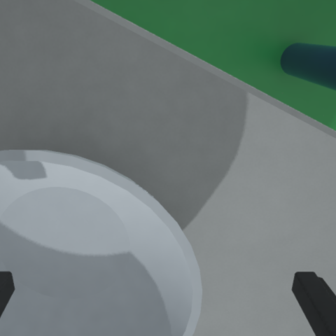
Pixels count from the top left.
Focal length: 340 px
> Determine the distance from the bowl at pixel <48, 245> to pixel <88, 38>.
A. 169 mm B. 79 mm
B.
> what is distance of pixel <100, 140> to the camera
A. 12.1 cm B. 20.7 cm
A.
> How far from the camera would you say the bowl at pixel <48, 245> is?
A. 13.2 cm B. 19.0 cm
A.
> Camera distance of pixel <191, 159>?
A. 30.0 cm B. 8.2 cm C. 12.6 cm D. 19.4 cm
C.
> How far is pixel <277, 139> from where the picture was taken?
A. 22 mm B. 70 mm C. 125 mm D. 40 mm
C.
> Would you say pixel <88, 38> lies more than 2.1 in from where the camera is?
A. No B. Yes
B.
